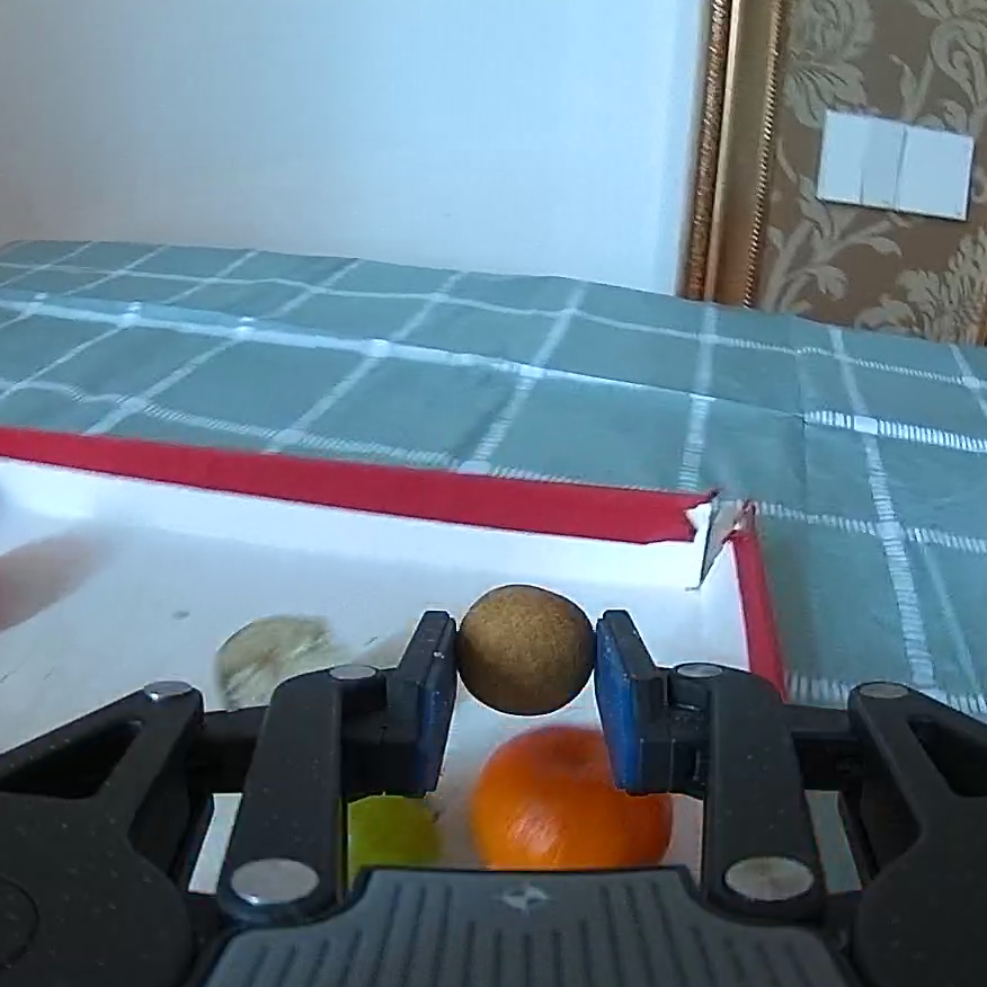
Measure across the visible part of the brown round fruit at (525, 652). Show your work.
Physical span ≈ 2.2 cm
Endpoints: (525, 585), (525, 714)
Span in the image = 714 - 585 = 129 px
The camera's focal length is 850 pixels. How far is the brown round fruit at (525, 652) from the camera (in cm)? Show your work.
Distance = focal length × physical span / span in the image = 850 × 2.2 / 129 = 14.5 cm
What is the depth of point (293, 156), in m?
0.818
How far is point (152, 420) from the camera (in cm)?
38.2
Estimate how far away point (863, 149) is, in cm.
74.8
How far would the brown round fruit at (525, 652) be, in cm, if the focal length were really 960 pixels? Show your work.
Distance = focal length × physical span / span in the image = 960 × 2.2 / 129 = 16.4 cm
